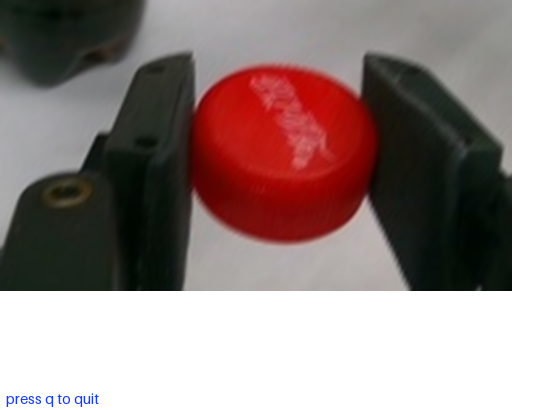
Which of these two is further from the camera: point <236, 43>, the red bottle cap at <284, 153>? point <236, 43>
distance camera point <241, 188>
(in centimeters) 9.0
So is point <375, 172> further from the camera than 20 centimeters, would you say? no
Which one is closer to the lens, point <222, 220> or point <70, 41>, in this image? point <222, 220>
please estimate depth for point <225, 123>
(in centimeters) 9.6
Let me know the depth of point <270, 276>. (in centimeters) 16.9
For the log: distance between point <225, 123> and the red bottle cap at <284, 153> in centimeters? 1.1
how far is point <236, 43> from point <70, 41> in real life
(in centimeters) 7.1
